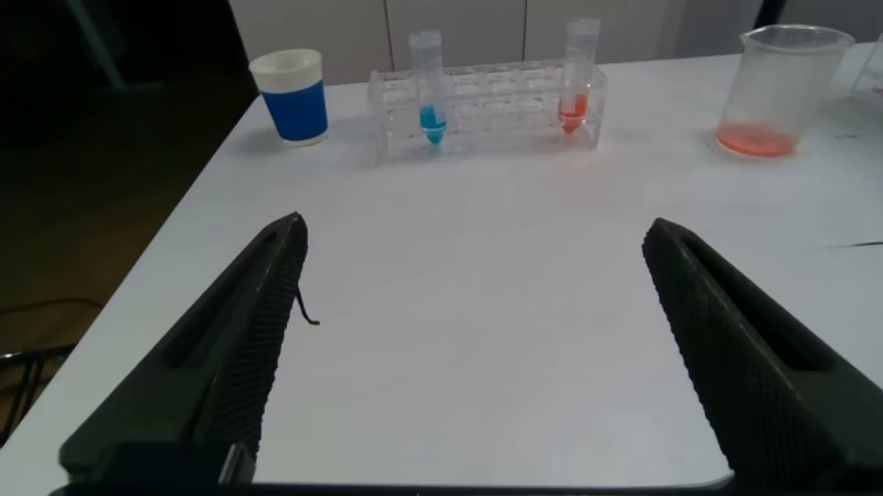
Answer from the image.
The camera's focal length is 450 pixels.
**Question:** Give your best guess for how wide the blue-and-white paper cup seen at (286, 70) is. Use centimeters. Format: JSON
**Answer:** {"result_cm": 6.3}

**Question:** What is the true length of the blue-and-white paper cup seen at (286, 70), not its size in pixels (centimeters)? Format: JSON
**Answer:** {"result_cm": 10.7}

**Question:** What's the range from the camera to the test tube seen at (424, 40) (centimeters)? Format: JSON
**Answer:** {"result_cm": 43.6}

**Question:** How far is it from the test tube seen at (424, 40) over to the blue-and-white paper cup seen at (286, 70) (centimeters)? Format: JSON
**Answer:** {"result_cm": 14.7}

